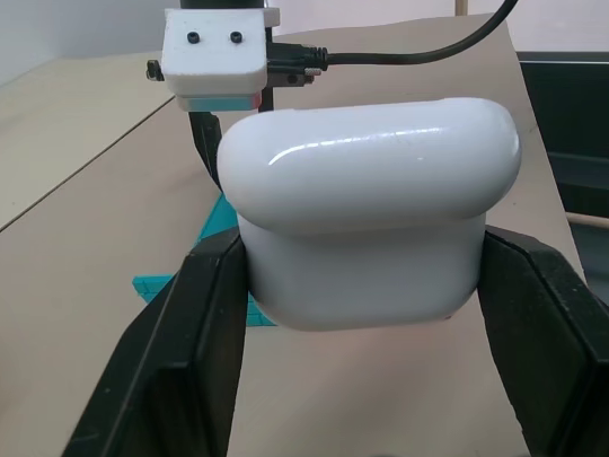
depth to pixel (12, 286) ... 0.274 metres
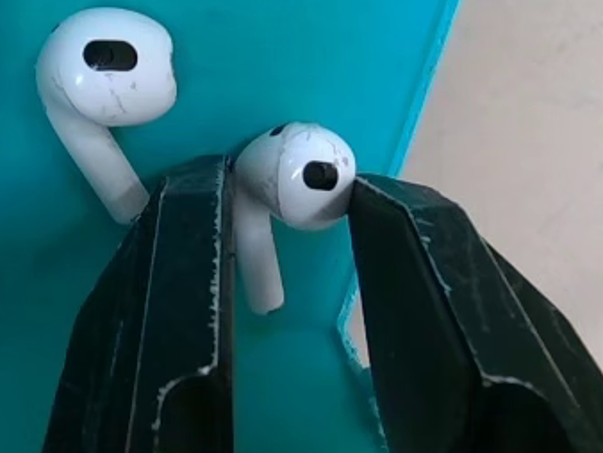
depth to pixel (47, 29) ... 0.088 metres
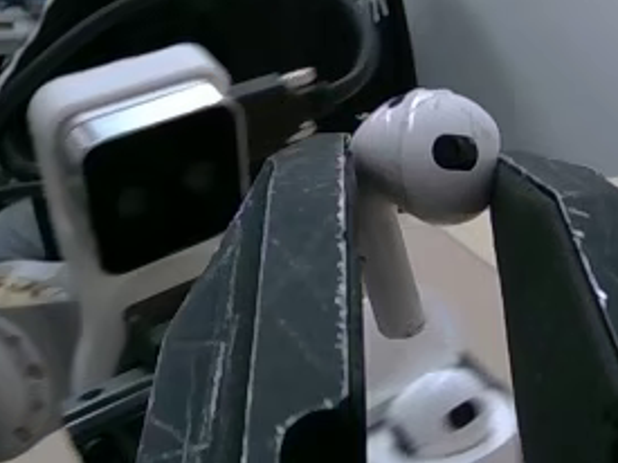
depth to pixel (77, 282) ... 0.234 metres
